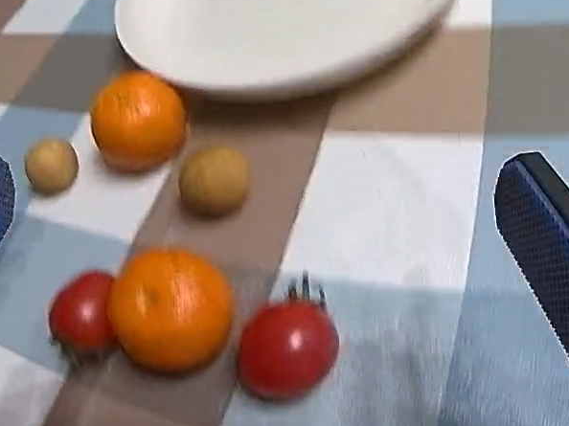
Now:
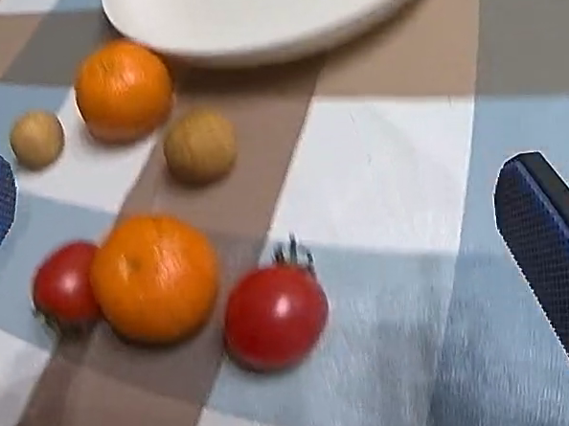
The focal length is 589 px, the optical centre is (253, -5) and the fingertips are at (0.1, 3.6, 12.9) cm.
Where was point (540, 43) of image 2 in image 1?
[549, 82]
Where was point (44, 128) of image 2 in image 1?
[58, 156]
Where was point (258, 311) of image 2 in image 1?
[272, 344]
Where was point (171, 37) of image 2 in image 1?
[186, 68]
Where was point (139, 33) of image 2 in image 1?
[153, 62]
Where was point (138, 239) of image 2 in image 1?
[155, 273]
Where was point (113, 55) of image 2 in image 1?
[128, 86]
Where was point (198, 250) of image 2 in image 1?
[213, 283]
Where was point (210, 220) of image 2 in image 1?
[223, 253]
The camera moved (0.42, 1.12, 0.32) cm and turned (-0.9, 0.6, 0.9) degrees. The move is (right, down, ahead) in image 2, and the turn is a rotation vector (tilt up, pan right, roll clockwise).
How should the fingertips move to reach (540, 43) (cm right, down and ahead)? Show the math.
Match in image 1: (549, 82)
Lens distortion: too large to triangulate
Estimated depth ≈ 22.1 cm
Right of the camera ≈ 11.8 cm
Down from the camera ≈ 2.0 cm
From the fingertips = (right, down, depth) − fingertips = (11.8, 2.0, 22.1) − (0.1, 3.6, 12.9) = (11.7, -1.6, 9.2) cm
If I closed now, would that point be between the fingertips? no
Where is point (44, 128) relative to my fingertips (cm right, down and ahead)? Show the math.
Match in image 1: (58, 156)
Lens distortion: too large to triangulate
Estimated depth ≈ 25.6 cm
Right of the camera ≈ -9.7 cm
Down from the camera ≈ 6.2 cm
From the fingertips = (right, down, depth) − fingertips = (-9.7, 6.2, 25.6) − (0.1, 3.6, 12.9) = (-9.8, 2.6, 12.7) cm
If I closed now, would that point be between the fingertips? no
